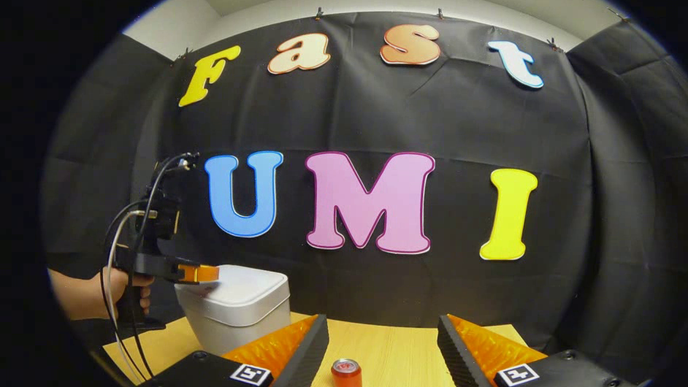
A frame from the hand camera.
[request] In this picture, how far from the camera is the spot at 373,113?
[reply] 62.8 cm
[request] Find the distance between the spot at 540,338 and the camera.
[reply] 47.0 cm
[request] How far is the spot at 476,184 from me, looking through this camera?
[reply] 56.2 cm
[request] Now determine: the spot at 251,104 or the spot at 503,214, which is farther from the camera?
[reply] the spot at 251,104
